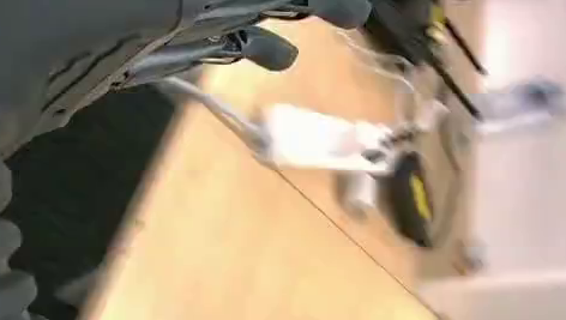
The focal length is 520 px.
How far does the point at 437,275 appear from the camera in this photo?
69.5 centimetres

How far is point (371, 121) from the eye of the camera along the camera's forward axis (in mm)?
674

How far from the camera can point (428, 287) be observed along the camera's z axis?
0.657 meters

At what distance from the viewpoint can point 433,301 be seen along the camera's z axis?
2.177ft
